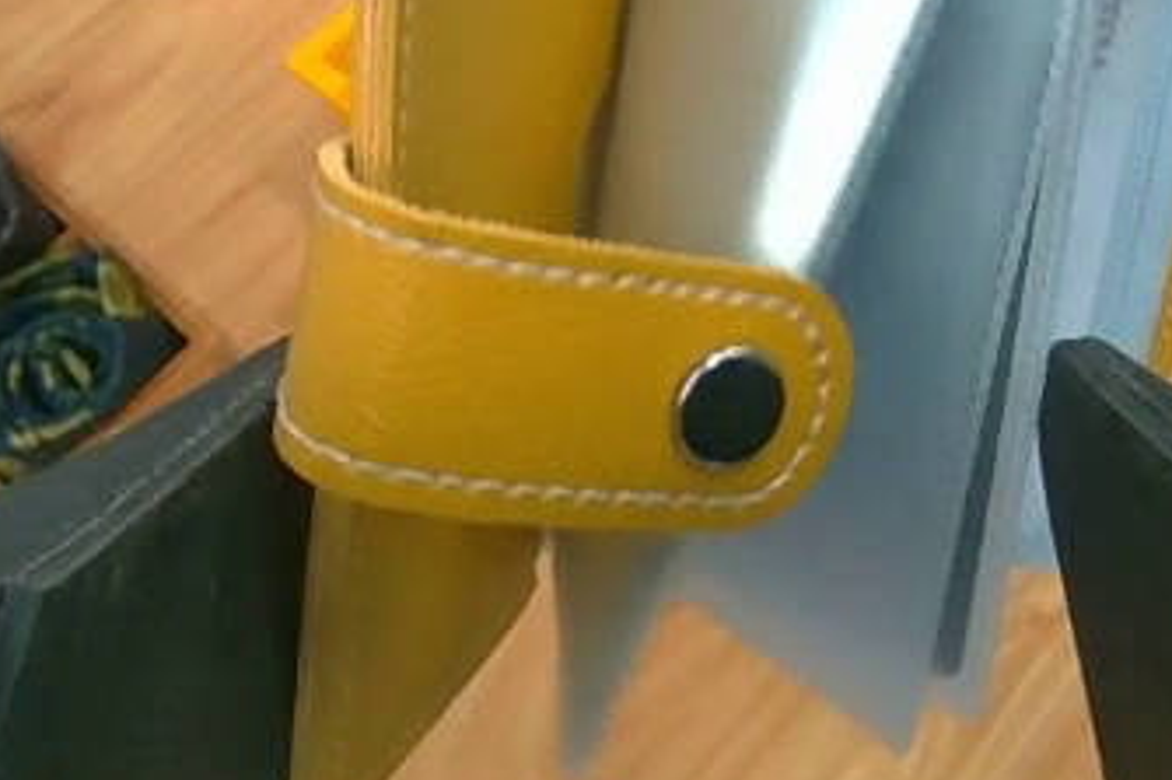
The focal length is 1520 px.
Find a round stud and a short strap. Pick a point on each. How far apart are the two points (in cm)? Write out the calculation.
Round stud: at (736, 396), depth: about 11.0 cm
Short strap: at (540, 379), depth: about 10.6 cm
Offset across the image: about 1.4 cm
Depth offset = 11.0 - 10.6 = 0.4 cm
Total distance = sqrt(offset across the image^2 + depth offset^2) = sqrt(1.4^2 + 0.4^2) = 1.5 cm
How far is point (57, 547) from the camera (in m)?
0.093
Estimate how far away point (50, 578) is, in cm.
8.8
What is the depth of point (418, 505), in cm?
10.8
